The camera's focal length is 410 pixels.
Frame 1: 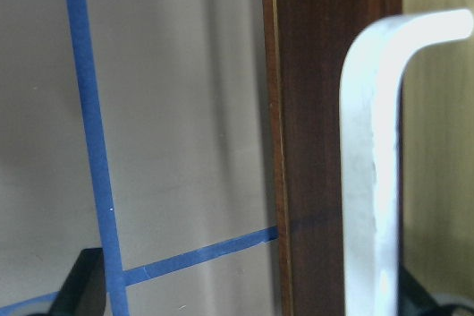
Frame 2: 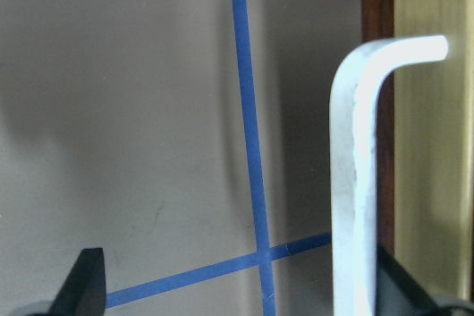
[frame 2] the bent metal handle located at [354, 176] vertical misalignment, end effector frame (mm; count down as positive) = -39
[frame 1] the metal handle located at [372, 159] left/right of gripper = right
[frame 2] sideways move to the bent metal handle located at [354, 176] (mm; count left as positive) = -37
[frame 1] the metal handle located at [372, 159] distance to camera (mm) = 124
